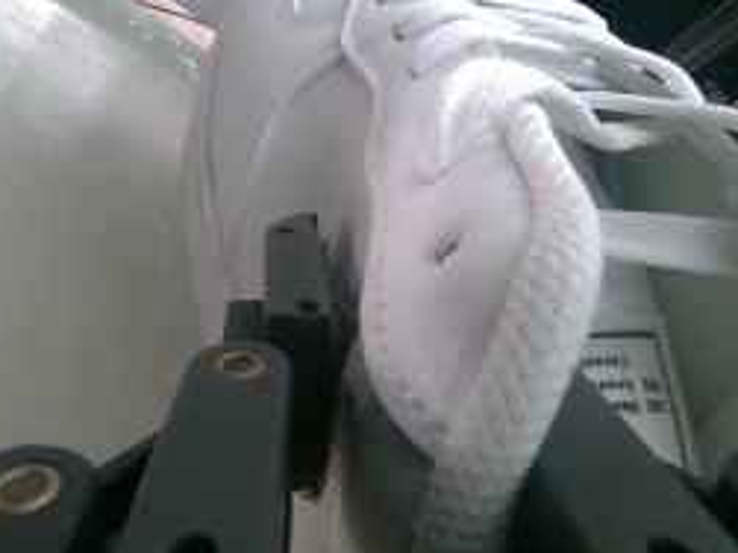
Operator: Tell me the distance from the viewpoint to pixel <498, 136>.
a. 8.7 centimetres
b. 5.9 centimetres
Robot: a.
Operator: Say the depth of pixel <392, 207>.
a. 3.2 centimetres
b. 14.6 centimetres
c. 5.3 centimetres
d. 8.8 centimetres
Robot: d.
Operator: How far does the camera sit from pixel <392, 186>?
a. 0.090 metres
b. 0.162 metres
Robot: a.
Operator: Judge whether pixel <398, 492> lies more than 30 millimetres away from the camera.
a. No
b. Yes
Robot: b.
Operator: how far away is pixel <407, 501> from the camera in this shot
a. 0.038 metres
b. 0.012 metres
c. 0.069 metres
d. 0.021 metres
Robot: c.
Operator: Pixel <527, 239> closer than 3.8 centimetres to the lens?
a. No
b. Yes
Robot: a.
